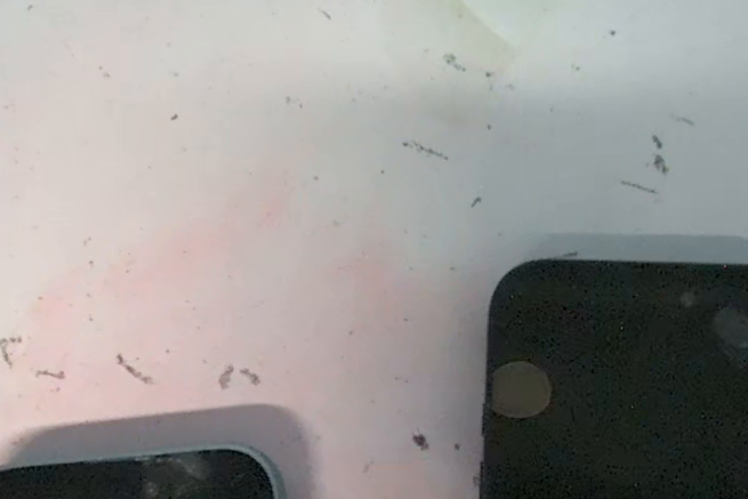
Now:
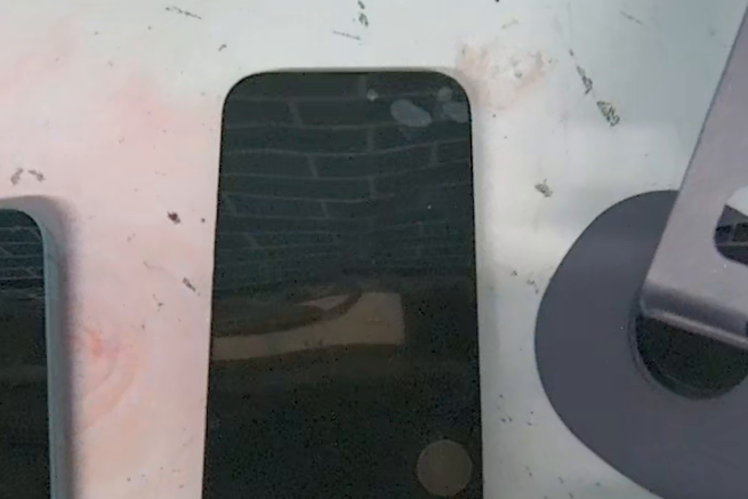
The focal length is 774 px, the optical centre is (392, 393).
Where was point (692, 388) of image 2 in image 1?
out of view
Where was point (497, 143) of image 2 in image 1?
out of view
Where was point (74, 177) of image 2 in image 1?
[296, 381]
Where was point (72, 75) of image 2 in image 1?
[287, 237]
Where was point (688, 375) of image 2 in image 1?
out of view
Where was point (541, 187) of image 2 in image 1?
out of view
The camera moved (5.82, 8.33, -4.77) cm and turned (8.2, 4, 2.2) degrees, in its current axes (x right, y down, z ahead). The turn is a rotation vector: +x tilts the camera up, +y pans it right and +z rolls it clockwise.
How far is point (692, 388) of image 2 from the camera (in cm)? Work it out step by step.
In image 1: out of view, so can't triangulate
Depth by eye ≈ 20.9 cm
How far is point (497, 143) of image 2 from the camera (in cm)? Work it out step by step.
In image 1: out of view, so can't triangulate
Depth by eye ≈ 23.1 cm
